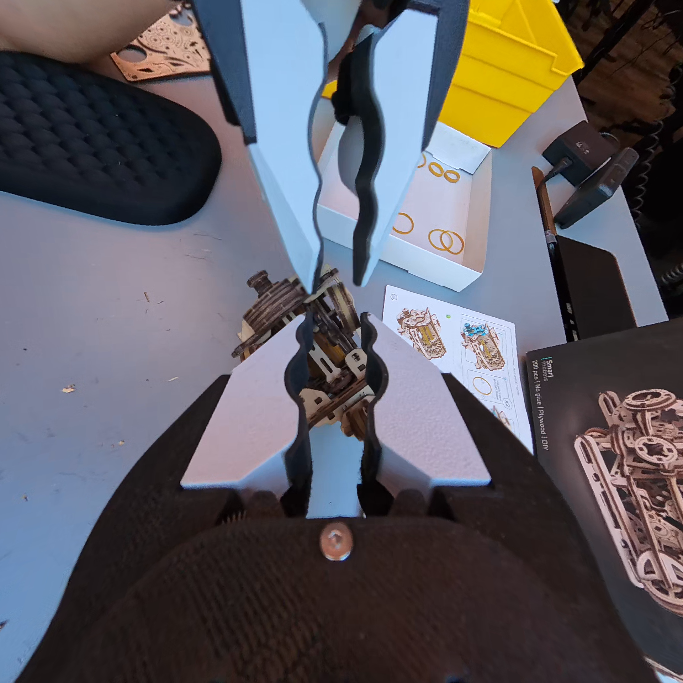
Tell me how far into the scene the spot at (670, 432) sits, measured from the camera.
About 17.7 cm.
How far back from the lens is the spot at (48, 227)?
About 20.5 cm.
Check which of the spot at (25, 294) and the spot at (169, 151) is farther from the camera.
The spot at (169, 151).
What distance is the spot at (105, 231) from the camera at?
About 21.5 cm.
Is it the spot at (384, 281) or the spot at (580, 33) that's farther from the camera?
The spot at (580, 33).
